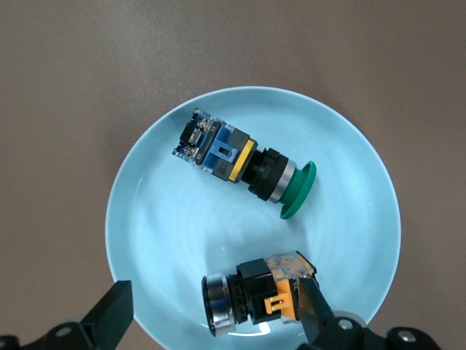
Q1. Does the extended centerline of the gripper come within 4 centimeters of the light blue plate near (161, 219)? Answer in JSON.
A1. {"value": false}

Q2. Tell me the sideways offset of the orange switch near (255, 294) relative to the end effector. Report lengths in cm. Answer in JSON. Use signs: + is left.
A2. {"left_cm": -2.1}

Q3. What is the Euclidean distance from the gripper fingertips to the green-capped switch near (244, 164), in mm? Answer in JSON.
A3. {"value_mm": 72}

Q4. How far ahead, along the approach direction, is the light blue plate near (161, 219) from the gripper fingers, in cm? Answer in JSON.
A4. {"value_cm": 3.1}

